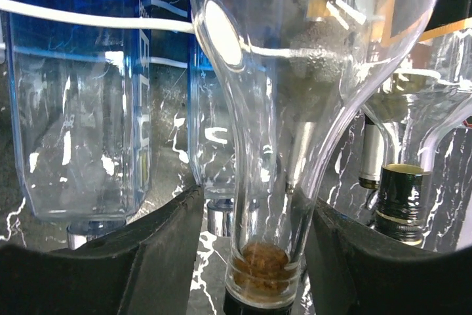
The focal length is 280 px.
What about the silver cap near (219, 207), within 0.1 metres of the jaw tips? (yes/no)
yes
